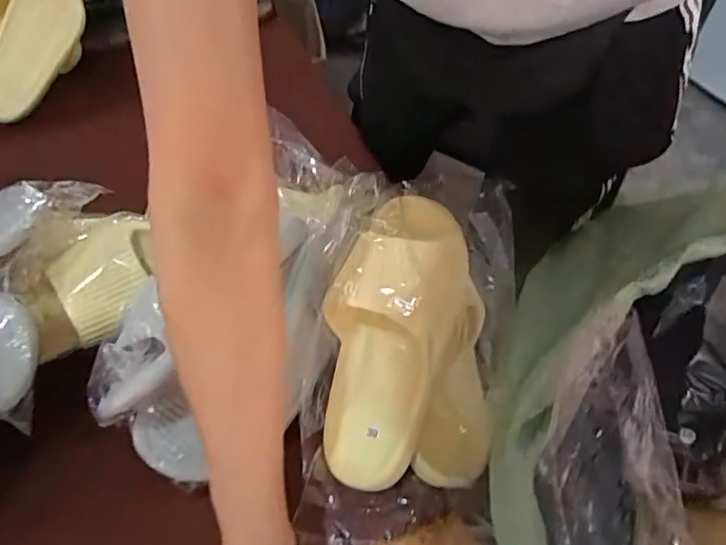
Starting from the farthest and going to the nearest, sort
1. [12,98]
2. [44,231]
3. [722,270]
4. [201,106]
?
[12,98] → [44,231] → [722,270] → [201,106]

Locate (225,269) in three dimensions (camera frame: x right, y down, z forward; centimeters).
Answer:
(-7.2, -0.2, 28.4)

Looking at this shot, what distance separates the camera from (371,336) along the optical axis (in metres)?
0.497

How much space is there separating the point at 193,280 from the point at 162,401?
214 mm

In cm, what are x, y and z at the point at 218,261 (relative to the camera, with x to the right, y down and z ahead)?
(-7.5, -0.6, 28.1)

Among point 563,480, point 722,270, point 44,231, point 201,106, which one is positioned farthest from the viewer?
point 44,231

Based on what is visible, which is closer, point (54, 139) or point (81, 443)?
point (81, 443)

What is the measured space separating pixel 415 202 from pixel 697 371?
0.275m

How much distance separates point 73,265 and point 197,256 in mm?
308

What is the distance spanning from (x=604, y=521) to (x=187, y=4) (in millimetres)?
354

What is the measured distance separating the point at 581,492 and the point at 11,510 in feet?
1.528

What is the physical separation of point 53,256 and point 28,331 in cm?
9.0

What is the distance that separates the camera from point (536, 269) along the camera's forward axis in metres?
0.583

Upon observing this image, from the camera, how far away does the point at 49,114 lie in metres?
0.904

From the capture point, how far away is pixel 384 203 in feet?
1.721

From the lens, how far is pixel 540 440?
37.6cm

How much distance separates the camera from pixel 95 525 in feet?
1.645

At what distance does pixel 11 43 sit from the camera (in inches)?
34.30

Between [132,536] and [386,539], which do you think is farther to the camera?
[132,536]

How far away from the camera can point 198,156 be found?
10.31 inches

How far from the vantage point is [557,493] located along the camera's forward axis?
1.100ft

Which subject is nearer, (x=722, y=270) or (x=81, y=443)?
(x=722, y=270)

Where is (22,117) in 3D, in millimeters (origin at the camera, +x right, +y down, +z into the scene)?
(-550, -250, 877)
